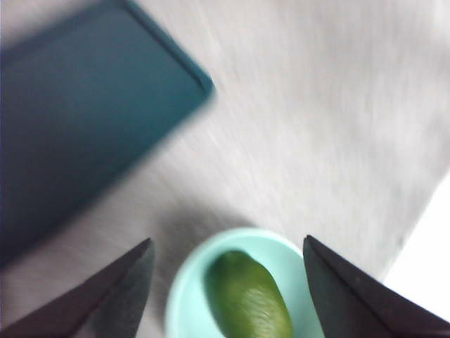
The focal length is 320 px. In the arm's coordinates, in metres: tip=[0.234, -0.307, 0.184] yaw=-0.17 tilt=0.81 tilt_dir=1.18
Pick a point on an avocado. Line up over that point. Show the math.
Avocado: at (248, 299)
Going straight down, the gripper lands at: (189, 282)
Gap right in the image: about 0.039 m
Gap up in the image: about -0.014 m
Image right, in the arm's axes = (cos(yaw), sin(yaw)) = (cos(-0.17), sin(-0.17)) = (0.986, -0.169)
Image up, in the arm's axes = (-sin(yaw), cos(yaw)) = (0.169, 0.986)
Move = gap right * image right + gap up * image up = 0.039 * (0.986, -0.169) + (-0.014) * (0.169, 0.986) = (0.036, -0.020) m
New position = tip + move = (0.234, -0.307) + (0.036, -0.020) = (0.270, -0.327) m
Distance to move = sqrt(0.036^2 + (-0.020)^2) = 0.041 m
Lined up to begin with (within 0.02 m)? 0.041 >= 0.02, so no
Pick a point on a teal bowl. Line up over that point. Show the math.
Teal bowl: at (184, 296)
Going straight down, the gripper lands at: (189, 282)
Gap right in the image: about -0.003 m
Gap up in the image: about -0.011 m
Image right, in the arm's axes = (cos(yaw), sin(yaw)) = (cos(-0.17), sin(-0.17)) = (0.986, -0.169)
Image up, in the arm's axes = (-sin(yaw), cos(yaw)) = (0.169, 0.986)
Move = gap right * image right + gap up * image up = -0.003 * (0.986, -0.169) + (-0.011) * (0.169, 0.986) = (-0.005, -0.010) m
New position = tip + move = (0.234, -0.307) + (-0.005, -0.010) = (0.229, -0.317) m
Distance to move = sqrt((-0.005)^2 + (-0.010)^2) = 0.011 m
Lined up to begin with (within 0.02 m)? 0.011 < 0.02, so yes
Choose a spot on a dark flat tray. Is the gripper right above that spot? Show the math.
Dark flat tray: at (77, 120)
Going straight down, the gripper lands at: (189, 282)
Gap right in the image: about -0.107 m
Gap up in the image: about 0.134 m
Image right, in the arm's axes = (cos(yaw), sin(yaw)) = (cos(-0.17), sin(-0.17)) = (0.986, -0.169)
Image up, in the arm's axes = (-sin(yaw), cos(yaw)) = (0.169, 0.986)
Move = gap right * image right + gap up * image up = -0.107 * (0.986, -0.169) + 0.134 * (0.169, 0.986) = (-0.083, 0.150) m
New position = tip + move = (0.234, -0.307) + (-0.083, 0.150) = (0.151, -0.157) m
Distance to move = sqrt((-0.083)^2 + 0.150^2) = 0.171 m
Lined up (within 0.02 m)? 0.171 >= 0.02, so no
